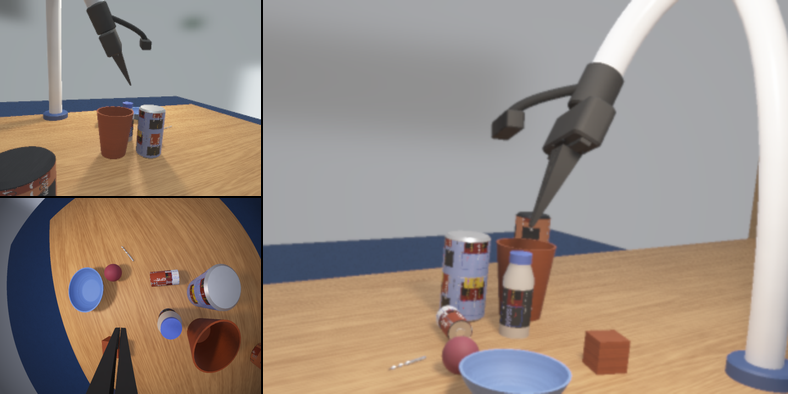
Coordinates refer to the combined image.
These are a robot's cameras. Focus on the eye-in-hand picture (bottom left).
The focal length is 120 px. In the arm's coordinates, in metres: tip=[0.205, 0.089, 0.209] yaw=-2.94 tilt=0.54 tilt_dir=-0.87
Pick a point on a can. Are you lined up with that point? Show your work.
Can: at (215, 288)
Spot straight below the gripper: (144, 312)
Gap right in the image ≈ 0.114 m
Gap up in the image ≈ 0.045 m
Image right, in the arm's axes = (cos(yaw), sin(yaw)) = (cos(-2.94), sin(-2.94)) = (-0.980, -0.200)
Image up, in the arm's axes = (-sin(yaw), cos(yaw)) = (0.200, -0.980)
Move = gap right × image right + gap up × image up = 0.114 × (-0.980, -0.200) + 0.045 × (0.200, -0.980) = (-0.103, -0.067) m
New position = tip + move = (0.205, 0.089) + (-0.103, -0.067) = (0.102, 0.022) m
Length of the move = √((-0.103)² + (-0.067)²) = 0.123 m
Lined up (within 0.02 m)? 0.123 ≥ 0.02, so no
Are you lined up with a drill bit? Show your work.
Drill bit: at (128, 254)
Spot straight below the gripper: (144, 312)
Gap right in the image ≈ -0.042 m
Gap up in the image ≈ 0.145 m
Image right, in the arm's axes = (cos(yaw), sin(yaw)) = (cos(-2.94), sin(-2.94)) = (-0.980, -0.200)
Image up, in the arm's axes = (-sin(yaw), cos(yaw)) = (0.200, -0.980)
Move = gap right × image right + gap up × image up = -0.042 × (-0.980, -0.200) + 0.145 × (0.200, -0.980) = (0.070, -0.134) m
New position = tip + move = (0.205, 0.089) + (0.070, -0.134) = (0.275, -0.045) m
Length of the move = √(0.070² + (-0.134)²) = 0.151 m
Lined up (within 0.02 m)? 0.151 ≥ 0.02, so no
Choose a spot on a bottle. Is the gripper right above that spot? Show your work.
Bottle: at (170, 324)
Spot straight below the gripper: (144, 312)
Gap right in the image ≈ 0.053 m
Gap up in the image ≈ -0.002 m
Image right, in the arm's axes = (cos(yaw), sin(yaw)) = (cos(-2.94), sin(-2.94)) = (-0.980, -0.200)
Image up, in the arm's axes = (-sin(yaw), cos(yaw)) = (0.200, -0.980)
Move = gap right × image right + gap up × image up = 0.053 × (-0.980, -0.200) + (-0.002) × (0.200, -0.980) = (-0.052, -0.009) m
New position = tip + move = (0.205, 0.089) + (-0.052, -0.009) = (0.153, 0.080) m
Length of the move = √((-0.052)² + (-0.009)²) = 0.053 m
Lined up (within 0.02 m)? 0.053 ≥ 0.02, so no
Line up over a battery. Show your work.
Battery: at (164, 278)
Spot straight below the gripper: (144, 312)
Gap right in the image ≈ 0.046 m
Gap up in the image ≈ 0.075 m
Image right, in the arm's axes = (cos(yaw), sin(yaw)) = (cos(-2.94), sin(-2.94)) = (-0.980, -0.200)
Image up, in the arm's axes = (-sin(yaw), cos(yaw)) = (0.200, -0.980)
Move = gap right × image right + gap up × image up = 0.046 × (-0.980, -0.200) + 0.075 × (0.200, -0.980) = (-0.030, -0.083) m
New position = tip + move = (0.205, 0.089) + (-0.030, -0.083) = (0.175, 0.006) m
Length of the move = √((-0.030)² + (-0.083)²) = 0.088 m
Lined up to begin with (within 0.02 m)? 0.088 ≥ 0.02, so no
